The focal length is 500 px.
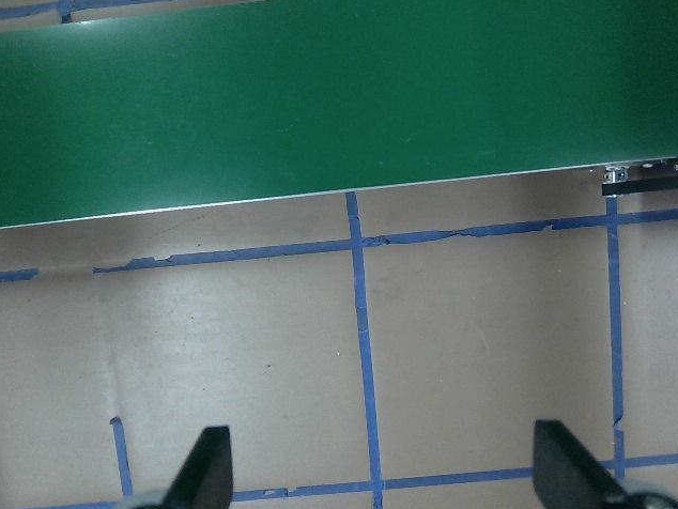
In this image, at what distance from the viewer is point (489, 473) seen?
0.49 metres

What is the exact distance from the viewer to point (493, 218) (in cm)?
46.2

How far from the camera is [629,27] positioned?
14.78 inches

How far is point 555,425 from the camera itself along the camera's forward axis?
13.9 cm

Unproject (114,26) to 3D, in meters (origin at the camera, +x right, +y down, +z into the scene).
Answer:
(-0.172, -0.175, 0.381)

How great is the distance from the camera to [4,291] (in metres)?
0.47

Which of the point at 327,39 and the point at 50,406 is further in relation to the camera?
the point at 50,406

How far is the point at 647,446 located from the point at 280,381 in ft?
1.20

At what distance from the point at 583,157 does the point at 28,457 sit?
581 millimetres

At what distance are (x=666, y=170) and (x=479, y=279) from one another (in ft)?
0.58

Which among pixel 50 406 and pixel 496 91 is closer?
pixel 496 91

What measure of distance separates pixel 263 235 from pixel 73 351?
0.713 feet

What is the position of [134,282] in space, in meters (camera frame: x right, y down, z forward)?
(-0.194, 0.027, 0.473)

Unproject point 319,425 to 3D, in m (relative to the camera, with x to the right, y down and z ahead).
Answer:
(-0.019, 0.167, 0.487)

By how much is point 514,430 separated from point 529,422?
16 millimetres

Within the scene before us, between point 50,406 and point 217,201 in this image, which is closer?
point 217,201

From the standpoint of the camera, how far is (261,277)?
47.1 cm

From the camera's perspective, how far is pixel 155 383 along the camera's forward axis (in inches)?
19.06

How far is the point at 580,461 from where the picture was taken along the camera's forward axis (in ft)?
0.39

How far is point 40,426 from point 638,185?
0.60 meters

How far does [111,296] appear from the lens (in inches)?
18.69
